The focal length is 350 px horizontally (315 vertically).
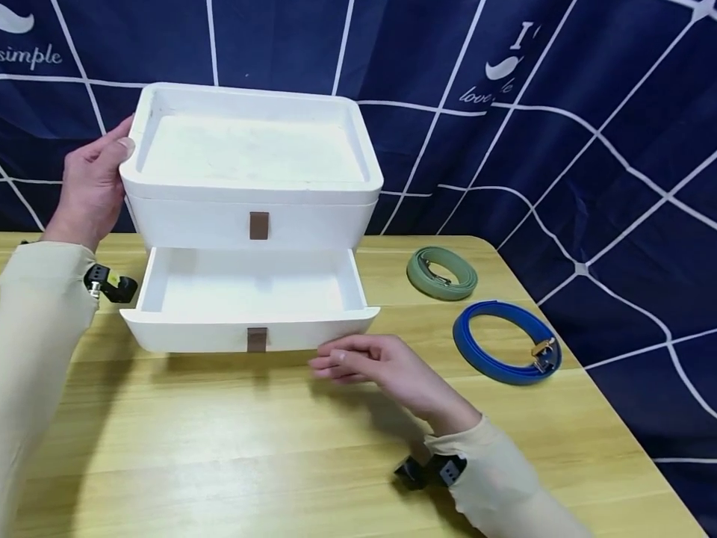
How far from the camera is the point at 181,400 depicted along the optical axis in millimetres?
403

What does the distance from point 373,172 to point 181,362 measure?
1.188 ft

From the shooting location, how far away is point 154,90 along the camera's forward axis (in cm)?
39.2

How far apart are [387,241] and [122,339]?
19.77 inches

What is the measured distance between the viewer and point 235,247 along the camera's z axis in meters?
0.39

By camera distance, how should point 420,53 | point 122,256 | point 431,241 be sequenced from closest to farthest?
point 420,53, point 122,256, point 431,241

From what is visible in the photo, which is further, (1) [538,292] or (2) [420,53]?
(1) [538,292]

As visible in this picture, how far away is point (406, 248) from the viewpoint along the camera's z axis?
716mm

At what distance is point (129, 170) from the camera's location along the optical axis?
0.31 metres

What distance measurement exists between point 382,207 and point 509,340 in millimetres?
328

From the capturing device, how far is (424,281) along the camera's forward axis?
0.62 m

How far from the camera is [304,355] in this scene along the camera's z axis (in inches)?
19.09

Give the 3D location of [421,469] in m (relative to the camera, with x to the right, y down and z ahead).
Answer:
(0.062, 0.225, 0.368)

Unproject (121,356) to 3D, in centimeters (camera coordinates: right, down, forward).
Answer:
(-30.9, 12.9, 41.3)

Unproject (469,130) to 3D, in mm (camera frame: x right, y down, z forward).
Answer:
(168, -239, 574)

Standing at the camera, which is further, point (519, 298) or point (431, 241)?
point (431, 241)

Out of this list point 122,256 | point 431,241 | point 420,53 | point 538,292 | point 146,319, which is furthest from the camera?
point 431,241

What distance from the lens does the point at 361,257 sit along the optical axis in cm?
67.0

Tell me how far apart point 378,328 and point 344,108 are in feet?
1.21

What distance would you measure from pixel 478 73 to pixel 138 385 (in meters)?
0.62

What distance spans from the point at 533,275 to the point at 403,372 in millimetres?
446

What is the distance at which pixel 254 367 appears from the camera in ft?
1.49
